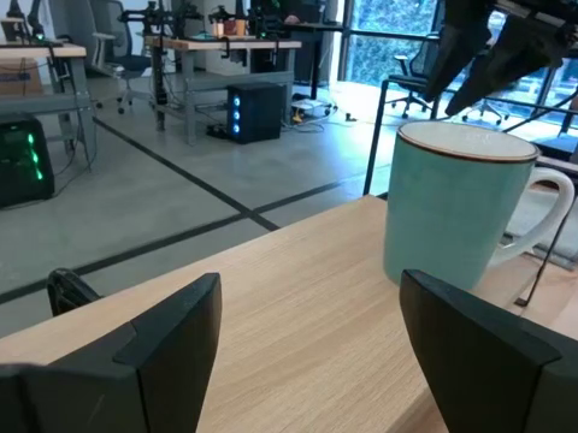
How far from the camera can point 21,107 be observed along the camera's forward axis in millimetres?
2393

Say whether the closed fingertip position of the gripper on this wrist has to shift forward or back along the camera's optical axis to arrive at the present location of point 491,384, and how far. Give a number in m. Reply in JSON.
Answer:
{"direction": "back", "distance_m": 0.040}

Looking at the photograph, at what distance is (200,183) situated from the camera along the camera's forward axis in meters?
2.631

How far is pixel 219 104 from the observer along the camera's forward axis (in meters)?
4.475

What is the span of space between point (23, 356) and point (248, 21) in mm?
3860

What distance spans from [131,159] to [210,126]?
1005 millimetres

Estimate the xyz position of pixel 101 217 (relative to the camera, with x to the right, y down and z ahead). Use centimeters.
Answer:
(-104.7, 0.3, 212.9)

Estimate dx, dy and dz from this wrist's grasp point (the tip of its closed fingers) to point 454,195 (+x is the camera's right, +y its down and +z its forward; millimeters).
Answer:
(112, -35, 172)

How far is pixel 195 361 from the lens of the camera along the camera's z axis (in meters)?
0.082

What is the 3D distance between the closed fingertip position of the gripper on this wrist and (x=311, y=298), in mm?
199

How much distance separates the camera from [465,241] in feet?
0.985

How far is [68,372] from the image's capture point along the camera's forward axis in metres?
0.041

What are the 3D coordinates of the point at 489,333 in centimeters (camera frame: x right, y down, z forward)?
(3.5, 2.1, 7.0)

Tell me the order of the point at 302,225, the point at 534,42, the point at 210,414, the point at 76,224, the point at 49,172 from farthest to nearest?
the point at 49,172 > the point at 76,224 > the point at 302,225 > the point at 534,42 > the point at 210,414

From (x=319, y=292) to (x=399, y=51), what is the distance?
4.669 metres

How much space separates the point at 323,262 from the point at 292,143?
3.278 meters

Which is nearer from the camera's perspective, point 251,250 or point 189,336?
point 189,336

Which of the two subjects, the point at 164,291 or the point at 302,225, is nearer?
the point at 164,291

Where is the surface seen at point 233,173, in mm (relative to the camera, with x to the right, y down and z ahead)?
(-411, -311, 2832)

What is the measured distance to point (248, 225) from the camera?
217.8 cm

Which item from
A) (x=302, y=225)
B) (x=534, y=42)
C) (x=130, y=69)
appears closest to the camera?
(x=534, y=42)

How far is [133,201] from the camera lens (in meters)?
2.321

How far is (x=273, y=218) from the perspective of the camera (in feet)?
7.477

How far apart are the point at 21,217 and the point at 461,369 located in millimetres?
2493

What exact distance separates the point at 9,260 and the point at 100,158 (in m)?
1.363

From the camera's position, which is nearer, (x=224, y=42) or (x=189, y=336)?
(x=189, y=336)

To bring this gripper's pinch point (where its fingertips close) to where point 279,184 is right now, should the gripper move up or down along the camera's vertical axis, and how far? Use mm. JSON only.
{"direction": "up", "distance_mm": 242}
